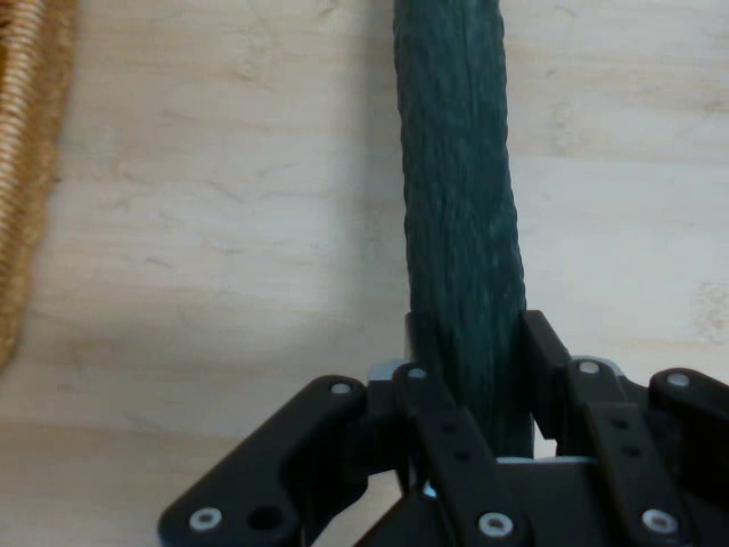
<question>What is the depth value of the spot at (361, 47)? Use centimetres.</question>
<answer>Approximately 29.2 cm</answer>
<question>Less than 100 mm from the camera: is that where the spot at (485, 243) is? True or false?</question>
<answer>False</answer>
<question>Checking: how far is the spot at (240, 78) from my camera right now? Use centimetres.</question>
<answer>Approximately 28.8 cm</answer>
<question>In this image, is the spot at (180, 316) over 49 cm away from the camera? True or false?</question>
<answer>False</answer>
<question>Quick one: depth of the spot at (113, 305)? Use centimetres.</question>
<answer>Approximately 26.8 cm</answer>
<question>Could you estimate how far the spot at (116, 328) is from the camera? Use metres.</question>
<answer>Approximately 0.266 m</answer>
